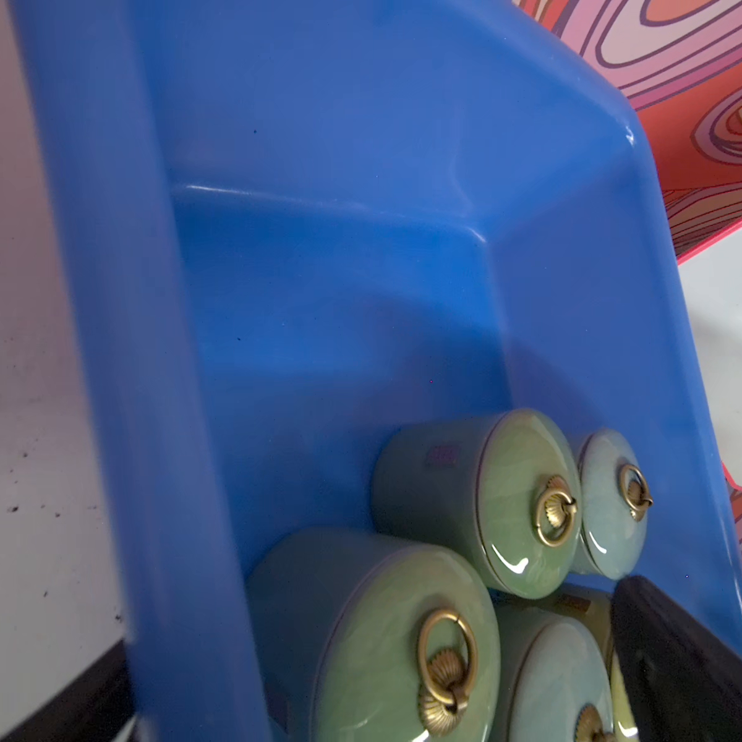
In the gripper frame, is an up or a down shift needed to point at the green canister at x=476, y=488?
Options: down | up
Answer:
down
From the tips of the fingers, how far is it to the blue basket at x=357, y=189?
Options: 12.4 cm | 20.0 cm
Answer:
20.0 cm
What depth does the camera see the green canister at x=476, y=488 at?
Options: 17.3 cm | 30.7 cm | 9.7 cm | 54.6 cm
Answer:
17.3 cm
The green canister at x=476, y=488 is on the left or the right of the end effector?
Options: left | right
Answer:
right
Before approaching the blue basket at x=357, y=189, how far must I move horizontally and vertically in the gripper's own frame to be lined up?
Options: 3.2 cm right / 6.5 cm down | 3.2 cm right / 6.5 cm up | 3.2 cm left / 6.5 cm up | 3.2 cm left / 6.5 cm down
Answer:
3.2 cm left / 6.5 cm up
